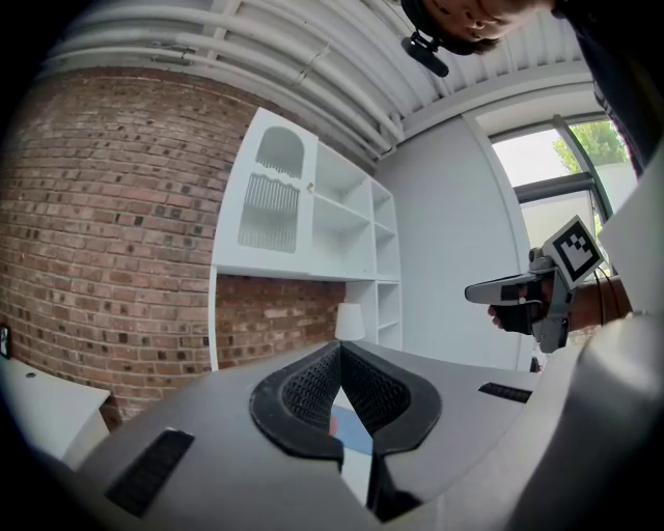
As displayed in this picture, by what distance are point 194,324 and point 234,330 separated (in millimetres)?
177

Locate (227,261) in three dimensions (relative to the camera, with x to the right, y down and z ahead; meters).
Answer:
(-0.285, -0.006, 0.363)

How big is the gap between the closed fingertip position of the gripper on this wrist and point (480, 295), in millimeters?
216

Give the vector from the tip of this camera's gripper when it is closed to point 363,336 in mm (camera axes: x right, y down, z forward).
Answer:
(128, 313, 635)

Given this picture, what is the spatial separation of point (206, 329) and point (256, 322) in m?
0.23

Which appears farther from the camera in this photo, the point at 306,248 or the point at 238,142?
the point at 238,142

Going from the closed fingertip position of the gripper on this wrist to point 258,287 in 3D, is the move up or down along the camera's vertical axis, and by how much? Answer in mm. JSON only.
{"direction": "down", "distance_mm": 61}

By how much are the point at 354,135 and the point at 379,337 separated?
65.21 inches

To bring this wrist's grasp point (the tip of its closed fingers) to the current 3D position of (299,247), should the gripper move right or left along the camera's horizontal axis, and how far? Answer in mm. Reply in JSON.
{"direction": "left", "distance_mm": 133}

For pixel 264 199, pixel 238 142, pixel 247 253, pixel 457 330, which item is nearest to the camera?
pixel 247 253

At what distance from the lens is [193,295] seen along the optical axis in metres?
0.51

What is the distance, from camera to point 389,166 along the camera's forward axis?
58.37 inches

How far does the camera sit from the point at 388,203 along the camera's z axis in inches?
43.78

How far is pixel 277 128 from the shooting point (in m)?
0.50

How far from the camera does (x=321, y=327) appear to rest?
90.9cm

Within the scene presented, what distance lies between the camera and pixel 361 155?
1.47 m

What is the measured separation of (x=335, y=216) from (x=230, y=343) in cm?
79.4

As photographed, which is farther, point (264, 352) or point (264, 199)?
point (264, 352)

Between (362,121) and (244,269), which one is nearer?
(244,269)

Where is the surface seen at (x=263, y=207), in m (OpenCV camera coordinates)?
(-0.229, -0.175, 0.448)

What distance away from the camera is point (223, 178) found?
0.62 metres

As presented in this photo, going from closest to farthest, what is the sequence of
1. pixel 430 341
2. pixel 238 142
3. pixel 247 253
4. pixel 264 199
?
pixel 247 253 < pixel 264 199 < pixel 238 142 < pixel 430 341

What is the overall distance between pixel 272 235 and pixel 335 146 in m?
1.24

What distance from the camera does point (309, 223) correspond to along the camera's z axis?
0.55 metres

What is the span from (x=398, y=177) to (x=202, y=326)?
1844 mm

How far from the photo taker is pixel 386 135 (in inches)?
46.45

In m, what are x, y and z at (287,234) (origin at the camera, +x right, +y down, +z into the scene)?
(-0.159, -0.095, 0.496)
